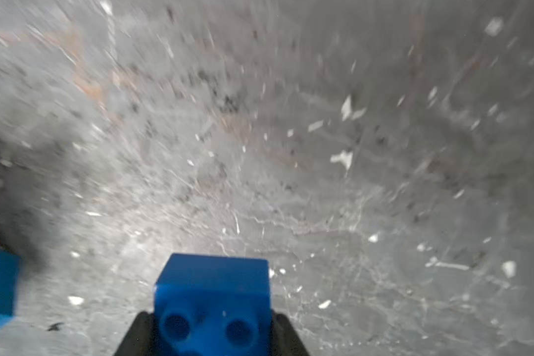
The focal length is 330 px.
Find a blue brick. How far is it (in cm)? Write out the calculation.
Pixel: (213, 292)
Endpoints: (157, 331), (269, 336)
Size in pixels = √((269 - 157)² + (336 - 331)²) = 112 px
True size ≈ 2.8 cm
Distance = focal length × true size / size in pixels = 330 × 2.8 / 112 = 8.2 cm
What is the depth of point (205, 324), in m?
0.086
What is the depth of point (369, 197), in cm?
17.8
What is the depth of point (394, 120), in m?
0.170
